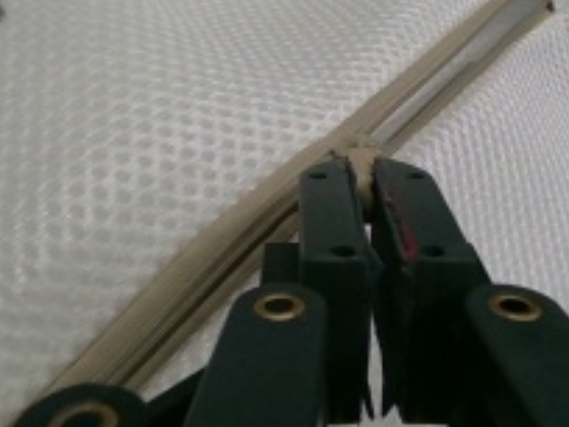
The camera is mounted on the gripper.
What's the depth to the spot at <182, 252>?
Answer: 0.12 m.
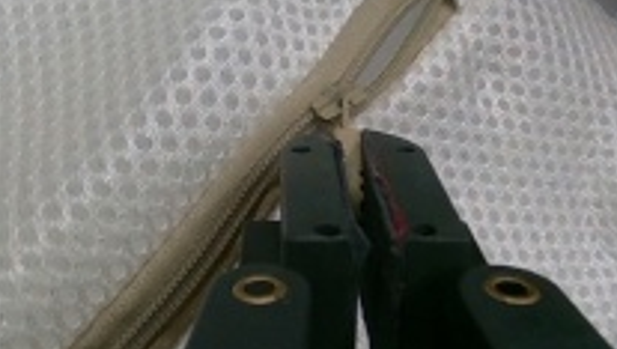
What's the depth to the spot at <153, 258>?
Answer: 0.11 m.
